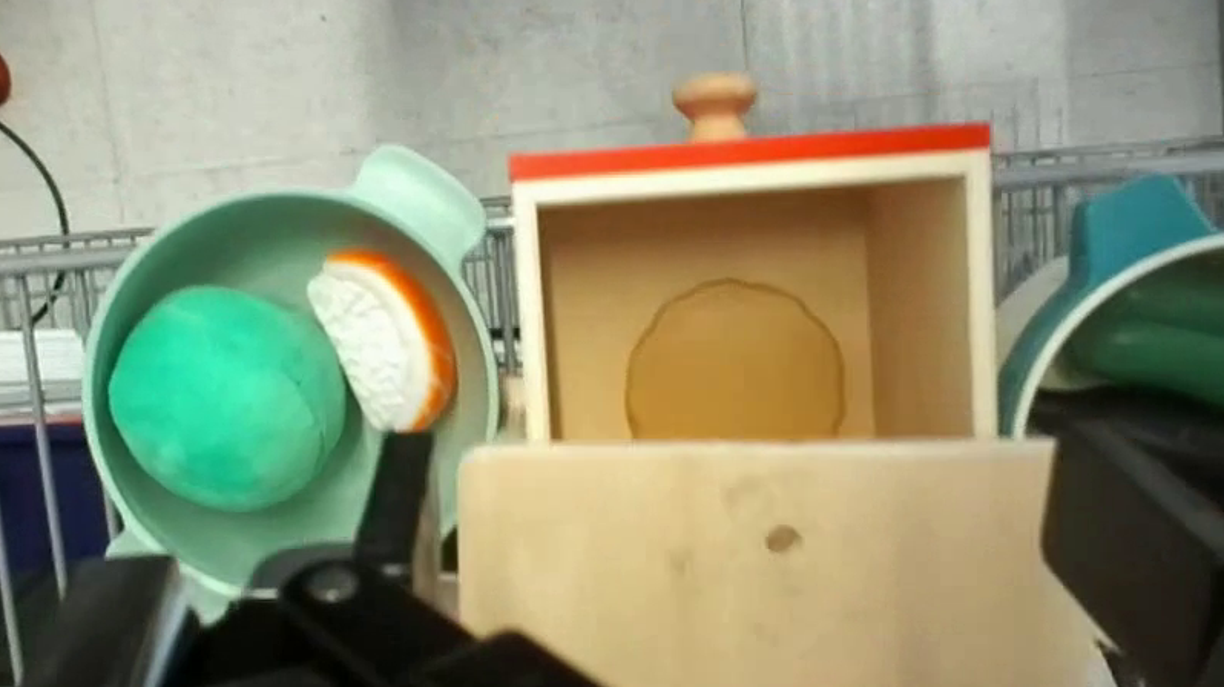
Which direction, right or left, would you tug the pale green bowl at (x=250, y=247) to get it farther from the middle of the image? left
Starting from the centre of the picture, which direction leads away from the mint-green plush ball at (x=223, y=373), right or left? right
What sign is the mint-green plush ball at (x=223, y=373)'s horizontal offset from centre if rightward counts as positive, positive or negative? negative
